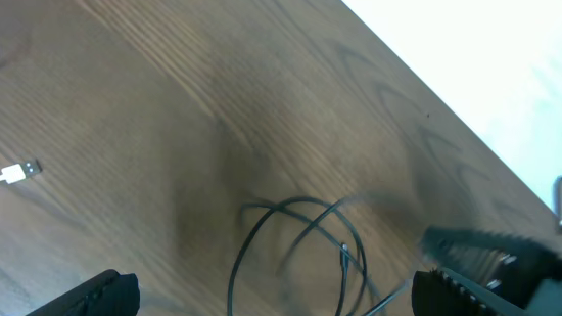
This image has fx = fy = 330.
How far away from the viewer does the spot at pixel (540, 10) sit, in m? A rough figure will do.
0.46 m

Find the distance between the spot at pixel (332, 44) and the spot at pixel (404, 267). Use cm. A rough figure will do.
35 cm

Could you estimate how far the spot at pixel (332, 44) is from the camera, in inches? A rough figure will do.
21 in

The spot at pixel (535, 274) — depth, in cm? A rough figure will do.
22 cm

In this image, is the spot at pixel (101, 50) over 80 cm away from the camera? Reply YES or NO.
NO

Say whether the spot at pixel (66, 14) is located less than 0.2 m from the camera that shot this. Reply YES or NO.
NO

